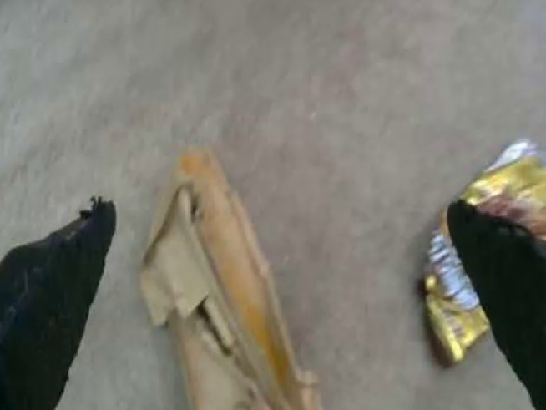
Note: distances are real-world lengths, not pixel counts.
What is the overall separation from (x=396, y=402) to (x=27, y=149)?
13.50 inches

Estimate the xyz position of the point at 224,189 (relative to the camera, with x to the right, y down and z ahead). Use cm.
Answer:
(-3.9, -0.9, 32.9)

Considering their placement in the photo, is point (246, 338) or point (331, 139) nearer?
point (246, 338)

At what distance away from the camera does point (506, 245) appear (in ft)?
0.335

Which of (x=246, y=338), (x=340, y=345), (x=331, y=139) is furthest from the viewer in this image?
(x=331, y=139)

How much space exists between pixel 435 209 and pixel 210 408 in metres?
0.230

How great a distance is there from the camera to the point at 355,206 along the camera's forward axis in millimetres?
356

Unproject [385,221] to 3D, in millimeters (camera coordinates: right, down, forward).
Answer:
(96, 11, 354)

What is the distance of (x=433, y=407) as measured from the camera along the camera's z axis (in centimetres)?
30.3

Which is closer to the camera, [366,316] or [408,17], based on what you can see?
[366,316]

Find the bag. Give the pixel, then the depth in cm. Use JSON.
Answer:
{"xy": [234, 316], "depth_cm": 25.9}

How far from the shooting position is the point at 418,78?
1.363 feet

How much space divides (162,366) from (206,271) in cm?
7.1

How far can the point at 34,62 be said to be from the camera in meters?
0.381

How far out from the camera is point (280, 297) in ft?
1.058

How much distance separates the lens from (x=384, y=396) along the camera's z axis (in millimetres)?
302

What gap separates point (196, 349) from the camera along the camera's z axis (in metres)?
0.278

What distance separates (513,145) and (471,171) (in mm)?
46
